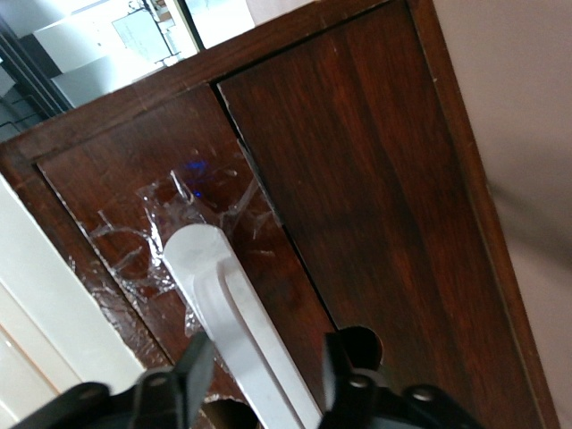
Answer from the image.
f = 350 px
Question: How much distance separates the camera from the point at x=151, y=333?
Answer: 0.175 meters

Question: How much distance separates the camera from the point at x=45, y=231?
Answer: 0.154 meters

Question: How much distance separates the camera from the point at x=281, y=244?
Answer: 0.181 meters

